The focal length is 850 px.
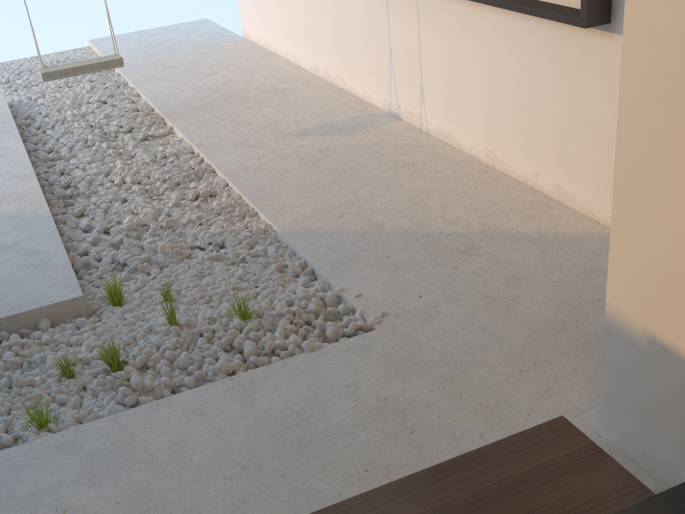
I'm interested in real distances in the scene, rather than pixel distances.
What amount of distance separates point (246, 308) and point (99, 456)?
2.55 feet

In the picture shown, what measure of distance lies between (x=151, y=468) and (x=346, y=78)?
347 cm

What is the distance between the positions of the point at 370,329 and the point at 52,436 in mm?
1043

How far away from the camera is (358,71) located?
5.06 m

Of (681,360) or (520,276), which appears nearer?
(681,360)

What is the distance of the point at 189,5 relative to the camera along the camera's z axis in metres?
12.7

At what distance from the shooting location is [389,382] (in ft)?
8.22

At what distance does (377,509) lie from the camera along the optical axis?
74.6 inches

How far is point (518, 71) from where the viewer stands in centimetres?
357

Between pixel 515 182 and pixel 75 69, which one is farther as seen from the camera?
pixel 75 69

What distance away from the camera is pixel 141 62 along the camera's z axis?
6.56m

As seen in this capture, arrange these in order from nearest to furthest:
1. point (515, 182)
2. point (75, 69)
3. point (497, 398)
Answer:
point (497, 398) < point (515, 182) < point (75, 69)

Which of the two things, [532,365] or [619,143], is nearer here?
[619,143]

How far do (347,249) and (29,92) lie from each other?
3.77 metres

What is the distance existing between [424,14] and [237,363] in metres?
2.25

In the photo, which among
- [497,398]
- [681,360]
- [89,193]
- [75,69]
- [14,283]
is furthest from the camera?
[75,69]

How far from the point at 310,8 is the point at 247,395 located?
358 centimetres

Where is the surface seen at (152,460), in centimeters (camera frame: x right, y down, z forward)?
(-52, 55, 229)

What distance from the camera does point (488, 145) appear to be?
3.94 meters

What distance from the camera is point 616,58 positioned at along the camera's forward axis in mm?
3008

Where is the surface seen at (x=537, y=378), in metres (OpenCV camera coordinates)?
(0.57, 0.35, 2.45)

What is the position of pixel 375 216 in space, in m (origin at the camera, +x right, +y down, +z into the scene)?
(0.14, -0.17, 3.58)

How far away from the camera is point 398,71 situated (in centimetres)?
459
